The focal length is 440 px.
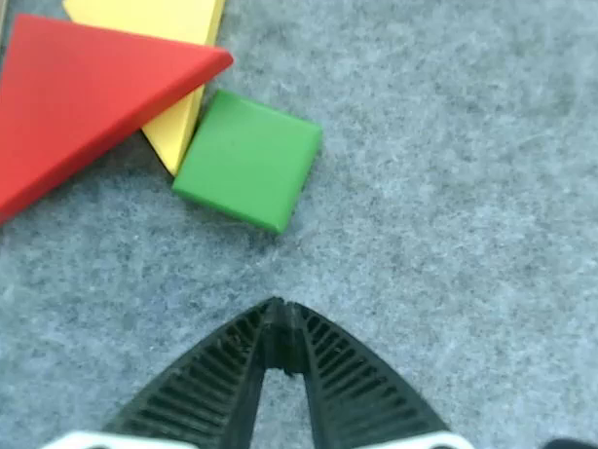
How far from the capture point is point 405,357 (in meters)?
0.131

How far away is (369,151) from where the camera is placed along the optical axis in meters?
0.140

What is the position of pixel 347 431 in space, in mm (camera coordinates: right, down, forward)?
(9, 38, 81)

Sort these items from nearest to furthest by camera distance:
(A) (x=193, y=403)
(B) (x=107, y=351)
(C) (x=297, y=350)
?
(A) (x=193, y=403) → (C) (x=297, y=350) → (B) (x=107, y=351)

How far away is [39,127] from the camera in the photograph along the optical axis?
12.6 cm

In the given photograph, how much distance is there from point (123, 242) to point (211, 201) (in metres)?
0.032

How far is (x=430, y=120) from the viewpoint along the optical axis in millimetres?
141

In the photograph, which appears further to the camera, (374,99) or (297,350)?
(374,99)

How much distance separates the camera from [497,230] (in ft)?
0.445

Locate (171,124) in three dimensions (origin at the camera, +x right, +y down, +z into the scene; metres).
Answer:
(-0.038, -0.030, 0.134)

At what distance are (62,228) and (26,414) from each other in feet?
0.182

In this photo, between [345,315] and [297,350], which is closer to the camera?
[297,350]

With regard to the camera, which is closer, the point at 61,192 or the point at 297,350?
the point at 297,350

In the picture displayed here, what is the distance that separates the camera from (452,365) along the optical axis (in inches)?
5.11

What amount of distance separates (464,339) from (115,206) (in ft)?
0.376

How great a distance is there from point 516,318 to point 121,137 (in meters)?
0.129

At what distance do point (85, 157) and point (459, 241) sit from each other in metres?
0.114

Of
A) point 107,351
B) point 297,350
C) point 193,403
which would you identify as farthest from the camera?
point 107,351

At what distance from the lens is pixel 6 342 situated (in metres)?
0.134

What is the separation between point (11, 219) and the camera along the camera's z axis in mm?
139

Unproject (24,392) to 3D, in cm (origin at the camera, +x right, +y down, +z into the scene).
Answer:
(-8.1, 5.0, 13.2)

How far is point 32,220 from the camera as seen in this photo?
5.49 inches

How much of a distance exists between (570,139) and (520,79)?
0.083 ft
